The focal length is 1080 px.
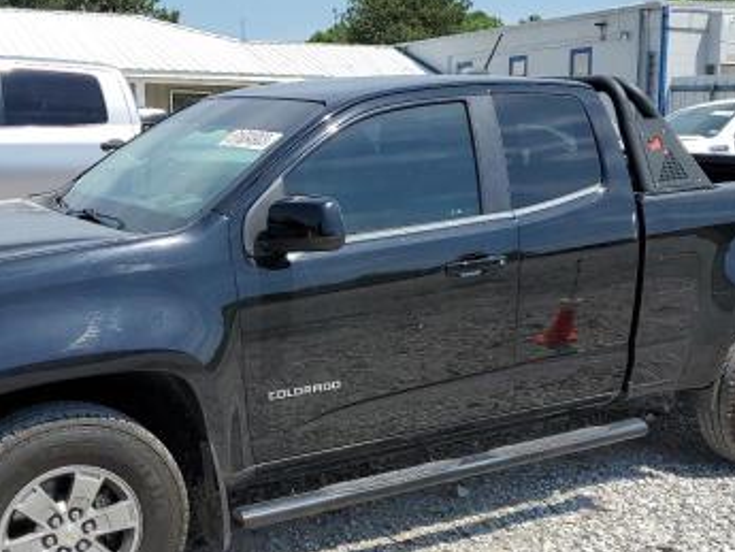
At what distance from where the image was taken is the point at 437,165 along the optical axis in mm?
4139

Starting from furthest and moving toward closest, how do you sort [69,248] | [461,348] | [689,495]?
[689,495], [461,348], [69,248]

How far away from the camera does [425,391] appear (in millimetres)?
4015

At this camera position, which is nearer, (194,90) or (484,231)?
(484,231)

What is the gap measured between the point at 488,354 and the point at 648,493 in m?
1.32

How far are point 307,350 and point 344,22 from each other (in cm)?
5486

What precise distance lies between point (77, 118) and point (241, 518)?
5934 millimetres

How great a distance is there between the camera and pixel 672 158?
186 inches

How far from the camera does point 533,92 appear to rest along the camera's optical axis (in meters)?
4.47

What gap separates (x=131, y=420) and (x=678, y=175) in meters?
2.60

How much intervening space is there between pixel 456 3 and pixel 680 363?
52739 mm

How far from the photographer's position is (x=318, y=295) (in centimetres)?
372

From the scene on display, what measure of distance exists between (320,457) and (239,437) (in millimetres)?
355

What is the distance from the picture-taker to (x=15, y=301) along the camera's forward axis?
3.25 meters

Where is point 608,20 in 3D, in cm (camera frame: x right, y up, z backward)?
(539, 572, -2471)

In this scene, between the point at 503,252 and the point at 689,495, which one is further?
the point at 689,495

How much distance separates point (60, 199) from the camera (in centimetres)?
455

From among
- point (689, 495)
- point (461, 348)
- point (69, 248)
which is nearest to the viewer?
point (69, 248)

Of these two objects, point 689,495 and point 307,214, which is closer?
point 307,214

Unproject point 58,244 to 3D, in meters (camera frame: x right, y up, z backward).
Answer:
(-1.01, 0.10, -3.50)

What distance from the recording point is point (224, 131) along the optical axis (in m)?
4.27

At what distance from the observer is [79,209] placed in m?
4.22

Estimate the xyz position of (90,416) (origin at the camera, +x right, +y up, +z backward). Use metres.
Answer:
(-0.87, -0.44, -3.37)
